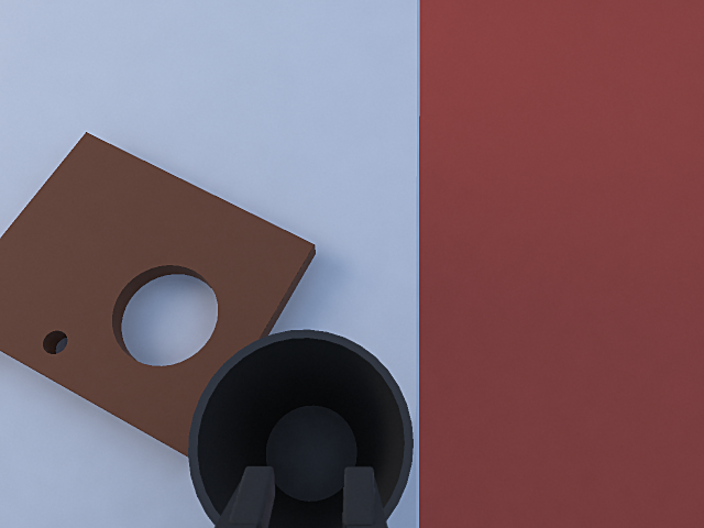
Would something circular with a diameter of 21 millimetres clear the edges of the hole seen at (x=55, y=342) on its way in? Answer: no
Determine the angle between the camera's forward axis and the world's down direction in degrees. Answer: 21
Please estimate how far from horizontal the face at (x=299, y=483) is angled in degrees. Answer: 0
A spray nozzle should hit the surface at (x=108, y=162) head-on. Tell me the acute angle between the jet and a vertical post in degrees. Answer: 0
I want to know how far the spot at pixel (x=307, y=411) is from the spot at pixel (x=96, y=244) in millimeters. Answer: 147
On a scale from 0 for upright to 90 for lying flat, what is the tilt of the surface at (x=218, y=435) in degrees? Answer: 6
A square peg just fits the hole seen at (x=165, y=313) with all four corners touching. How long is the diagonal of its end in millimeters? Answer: 55
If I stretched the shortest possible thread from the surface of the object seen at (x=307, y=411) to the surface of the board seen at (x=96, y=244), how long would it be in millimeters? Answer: 23
